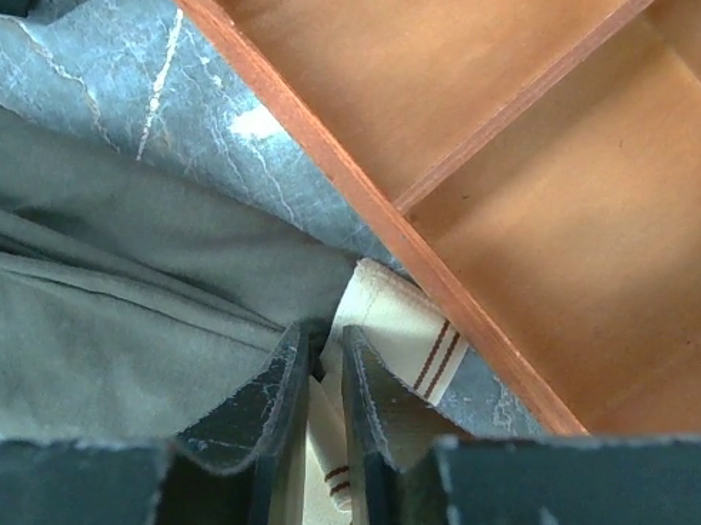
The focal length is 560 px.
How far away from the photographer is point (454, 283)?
0.113 m

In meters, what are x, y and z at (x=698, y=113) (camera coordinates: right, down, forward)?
(0.090, -0.039, 0.146)

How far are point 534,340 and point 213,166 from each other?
0.104m

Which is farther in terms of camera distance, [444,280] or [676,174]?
[676,174]

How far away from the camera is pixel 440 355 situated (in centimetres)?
15.4

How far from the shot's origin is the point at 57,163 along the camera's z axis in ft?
0.511

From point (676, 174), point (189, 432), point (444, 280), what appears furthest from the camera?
point (676, 174)

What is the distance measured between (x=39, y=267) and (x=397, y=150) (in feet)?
0.347

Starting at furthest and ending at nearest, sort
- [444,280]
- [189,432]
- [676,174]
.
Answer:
[676,174]
[444,280]
[189,432]

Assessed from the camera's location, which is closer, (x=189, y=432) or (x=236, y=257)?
(x=189, y=432)

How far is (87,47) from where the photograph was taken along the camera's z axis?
16.2 cm

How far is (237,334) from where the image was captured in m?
0.155

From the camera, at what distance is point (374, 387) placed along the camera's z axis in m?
0.105

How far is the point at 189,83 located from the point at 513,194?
0.097 metres

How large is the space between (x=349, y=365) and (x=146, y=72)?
10.4cm

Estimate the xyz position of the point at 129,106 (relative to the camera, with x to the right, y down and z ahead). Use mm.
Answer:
(-66, -46, 163)

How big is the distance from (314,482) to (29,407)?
3.44 inches

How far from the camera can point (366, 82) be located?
0.500ft

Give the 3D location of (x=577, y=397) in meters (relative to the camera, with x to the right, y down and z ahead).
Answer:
(0.063, 0.037, 0.155)

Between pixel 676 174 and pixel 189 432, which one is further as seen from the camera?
pixel 676 174

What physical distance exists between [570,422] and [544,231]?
57 mm

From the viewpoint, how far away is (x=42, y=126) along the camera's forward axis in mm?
165

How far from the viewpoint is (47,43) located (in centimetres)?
16.3
